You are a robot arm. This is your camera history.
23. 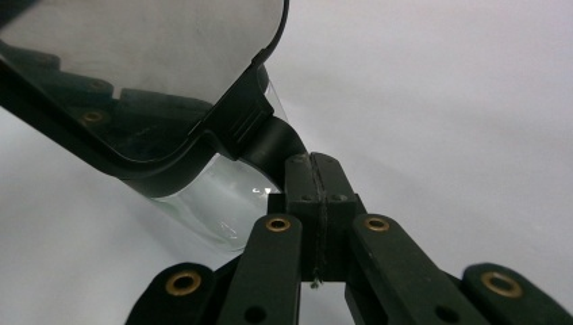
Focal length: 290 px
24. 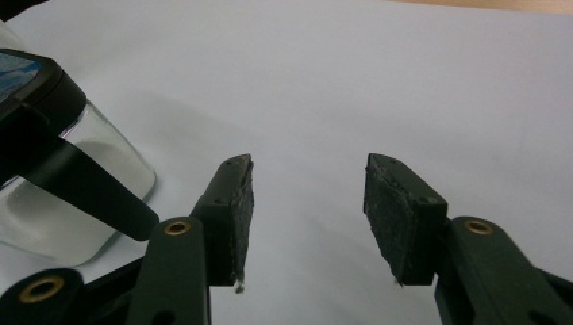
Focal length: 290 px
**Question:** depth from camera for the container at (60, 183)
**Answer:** 10.6 centimetres.

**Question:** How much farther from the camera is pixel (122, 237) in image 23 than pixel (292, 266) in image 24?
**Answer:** 4.9 centimetres.

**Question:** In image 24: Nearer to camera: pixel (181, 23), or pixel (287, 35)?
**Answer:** Pixel (287, 35).

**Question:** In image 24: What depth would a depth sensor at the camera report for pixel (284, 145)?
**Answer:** 18.8 centimetres.

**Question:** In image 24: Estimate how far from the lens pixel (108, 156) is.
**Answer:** 15.2 centimetres.

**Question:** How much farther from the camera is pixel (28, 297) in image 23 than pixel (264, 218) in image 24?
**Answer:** 2.7 centimetres.

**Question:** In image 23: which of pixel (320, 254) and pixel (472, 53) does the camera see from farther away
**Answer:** Pixel (472, 53).

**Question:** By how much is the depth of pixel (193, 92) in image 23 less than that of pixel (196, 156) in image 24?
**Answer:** 12.0 centimetres.

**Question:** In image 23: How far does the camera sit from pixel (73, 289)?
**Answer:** 17.9 centimetres.

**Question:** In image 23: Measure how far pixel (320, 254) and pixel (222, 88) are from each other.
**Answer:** 5.3 centimetres.

